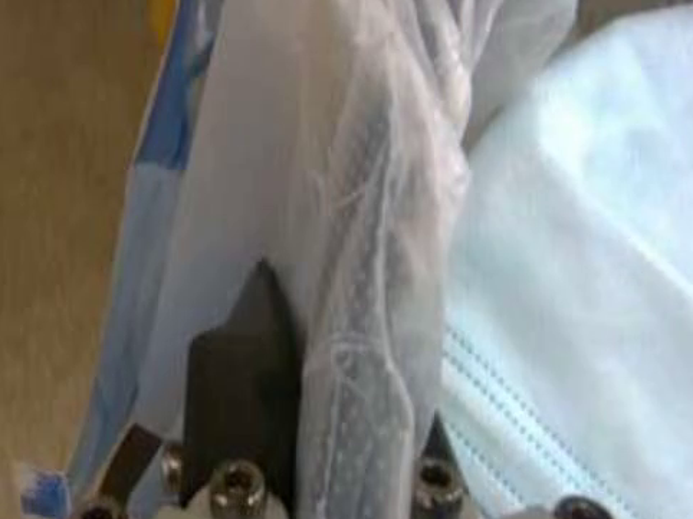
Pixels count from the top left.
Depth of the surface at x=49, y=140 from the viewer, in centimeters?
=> 69.2 cm
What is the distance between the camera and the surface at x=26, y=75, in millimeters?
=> 730 mm
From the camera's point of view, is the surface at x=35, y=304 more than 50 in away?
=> no
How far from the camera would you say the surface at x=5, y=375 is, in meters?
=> 0.546 m
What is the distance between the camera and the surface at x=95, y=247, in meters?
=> 0.643 m
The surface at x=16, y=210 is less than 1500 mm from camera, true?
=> yes
